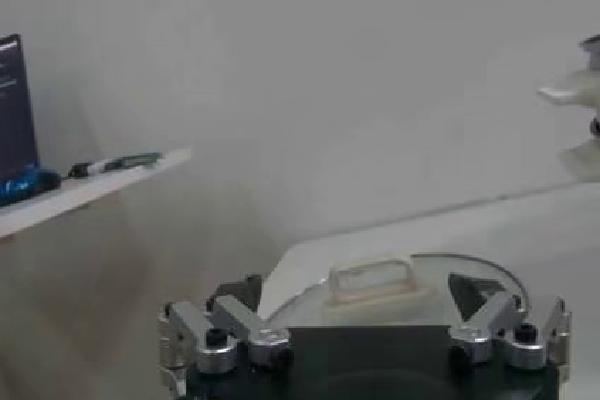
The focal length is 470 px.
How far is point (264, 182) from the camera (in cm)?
79.6
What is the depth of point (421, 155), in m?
0.736
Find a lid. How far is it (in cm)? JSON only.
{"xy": [420, 288], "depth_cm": 45.5}
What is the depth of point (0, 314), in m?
0.982
